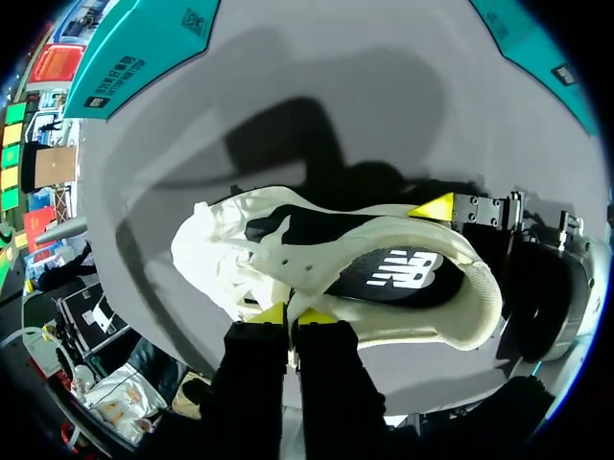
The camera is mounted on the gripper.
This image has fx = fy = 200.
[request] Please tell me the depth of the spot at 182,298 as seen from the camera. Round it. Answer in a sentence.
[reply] The estimated depth of the spot at 182,298 from the camera is 28 centimetres.
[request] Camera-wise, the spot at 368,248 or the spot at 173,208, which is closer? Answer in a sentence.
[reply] Between the spot at 368,248 and the spot at 173,208, the lens is nearest to the spot at 368,248.
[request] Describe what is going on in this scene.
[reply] A gripper with yellow tips is at the laces of a white and black sneaker lying on a grey table, and another yellow-tipped device reaches in near the shoe's heel. Teal objects with dark printing sit at the far edge of the table. A cluttered area with colorful items and equipment is visible off to the left.
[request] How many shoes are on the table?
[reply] There is one shoe on the table.
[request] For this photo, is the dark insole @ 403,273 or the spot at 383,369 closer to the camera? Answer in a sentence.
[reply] Of the dark insole @ 403,273 and the spot at 383,369, the shallower in depth is the dark insole @ 403,273.
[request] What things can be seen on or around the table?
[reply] There is a white and black sneaker, black grippers with yellow tips, teal objects with printed labels, and a clutter of colorful items and equipment off to the side.
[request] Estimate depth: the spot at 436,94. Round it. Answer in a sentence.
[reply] In this image, the depth of the spot at 436,94 is roughly 13 centimetres.
